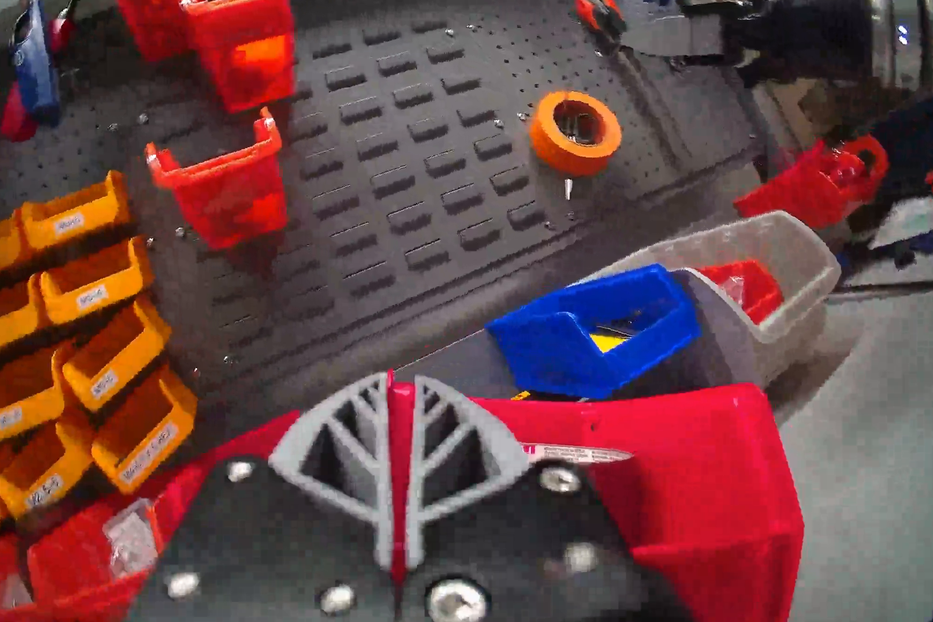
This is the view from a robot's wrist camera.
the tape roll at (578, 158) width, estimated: 11.1 cm
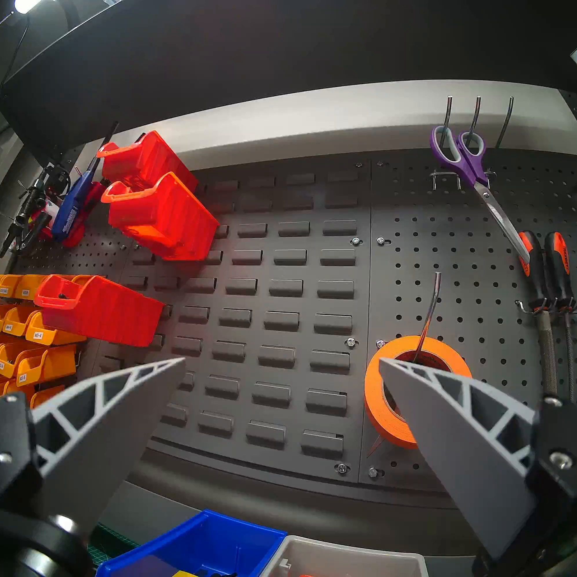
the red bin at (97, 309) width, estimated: 7.8 cm
